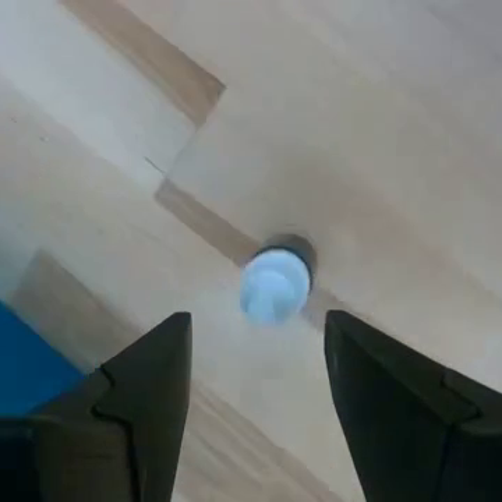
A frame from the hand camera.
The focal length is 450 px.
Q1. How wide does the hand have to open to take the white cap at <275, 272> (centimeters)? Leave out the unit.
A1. 1.8

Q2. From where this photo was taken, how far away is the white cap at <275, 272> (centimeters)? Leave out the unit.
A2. 11.9

